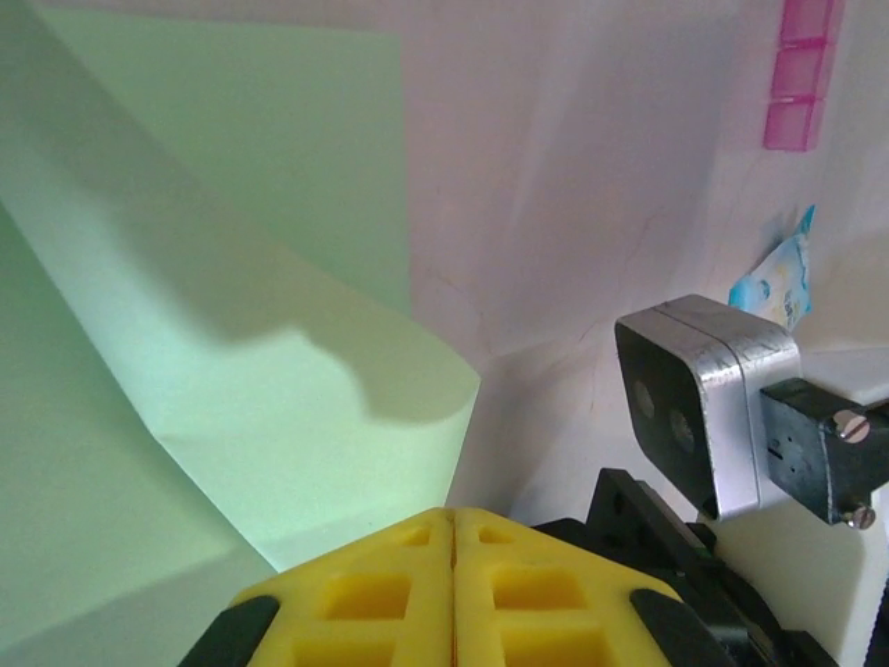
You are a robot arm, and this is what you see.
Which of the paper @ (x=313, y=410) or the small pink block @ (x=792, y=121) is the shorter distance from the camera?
paper
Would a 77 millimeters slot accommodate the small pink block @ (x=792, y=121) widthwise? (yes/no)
yes
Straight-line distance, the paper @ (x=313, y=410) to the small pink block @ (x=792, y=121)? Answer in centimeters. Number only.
34.2
